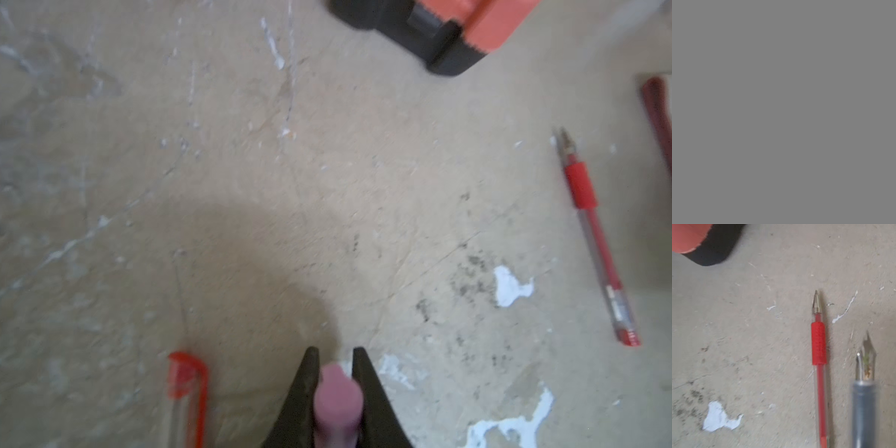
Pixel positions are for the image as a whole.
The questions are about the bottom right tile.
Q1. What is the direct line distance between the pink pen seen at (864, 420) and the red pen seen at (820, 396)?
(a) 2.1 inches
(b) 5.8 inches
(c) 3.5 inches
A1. c

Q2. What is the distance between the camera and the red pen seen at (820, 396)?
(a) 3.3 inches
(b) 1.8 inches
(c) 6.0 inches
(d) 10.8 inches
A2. c

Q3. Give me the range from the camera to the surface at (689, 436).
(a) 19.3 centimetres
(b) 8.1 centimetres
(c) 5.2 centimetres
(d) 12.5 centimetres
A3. a

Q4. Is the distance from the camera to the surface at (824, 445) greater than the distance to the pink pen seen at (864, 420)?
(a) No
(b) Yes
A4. b

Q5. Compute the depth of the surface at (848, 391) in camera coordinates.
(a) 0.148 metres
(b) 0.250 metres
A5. a

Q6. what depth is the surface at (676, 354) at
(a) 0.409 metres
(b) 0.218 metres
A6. b

